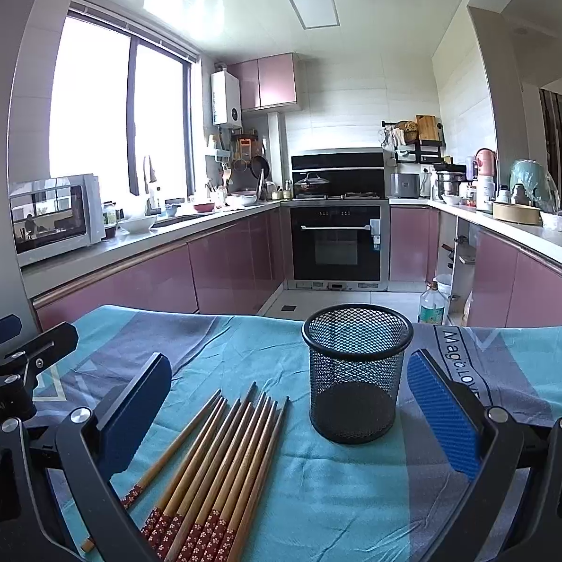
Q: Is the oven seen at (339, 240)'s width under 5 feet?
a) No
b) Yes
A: b
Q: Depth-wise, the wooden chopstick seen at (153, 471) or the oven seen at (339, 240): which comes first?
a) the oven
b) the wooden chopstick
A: b
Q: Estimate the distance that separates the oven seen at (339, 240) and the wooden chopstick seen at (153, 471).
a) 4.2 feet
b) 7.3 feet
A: b
